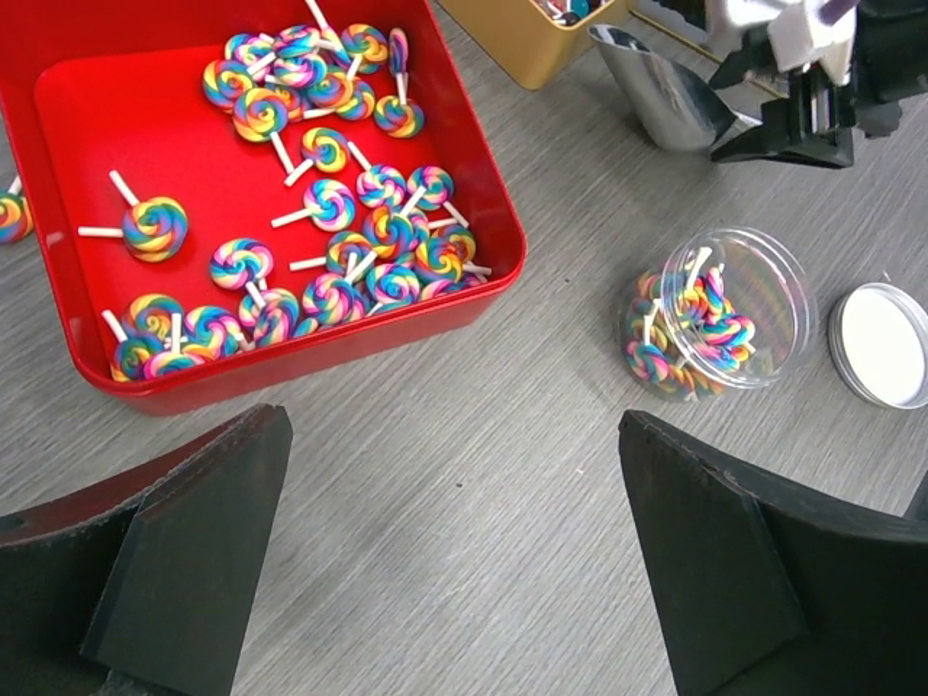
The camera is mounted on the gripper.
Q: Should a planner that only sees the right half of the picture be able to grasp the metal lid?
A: yes
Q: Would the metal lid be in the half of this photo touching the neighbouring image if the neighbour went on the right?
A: yes
